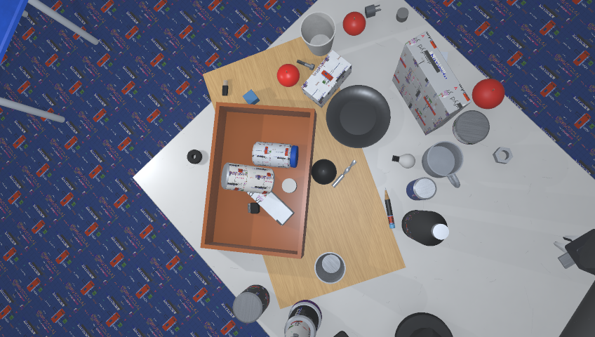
- Distance (the can at (x=248, y=178), the spot at (x=223, y=234)): 21.4 cm
- the can at (x=248, y=178) camera distance: 106.2 cm
- farthest of the spot at (x=161, y=159) and the spot at (x=405, y=224): The spot at (x=161, y=159)
- the plug at (x=371, y=10) distance to camera: 115.8 cm
- the spot at (x=316, y=25) camera depth: 115.5 cm
